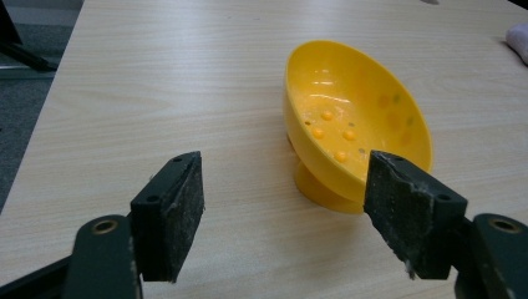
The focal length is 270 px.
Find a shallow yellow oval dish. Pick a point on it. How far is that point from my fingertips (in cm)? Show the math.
Where the fingertips would meet: at (287, 167), depth ≈ 11.4 cm
Shallow yellow oval dish: at (353, 115), depth ≈ 19.1 cm
Ahead = object depth − fingertip depth = 19.1 − 11.4 = 7.7 cm
Right of the fingertips ≈ 5.3 cm
Down from the fingertips ≈ -3.2 cm
Distance = √(ahead² + right² + down²) = √(7.7² + 5.3² + (-3.2)²) = 9.9 cm
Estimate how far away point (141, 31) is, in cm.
27.0
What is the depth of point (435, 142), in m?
0.23
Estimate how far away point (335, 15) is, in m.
0.38
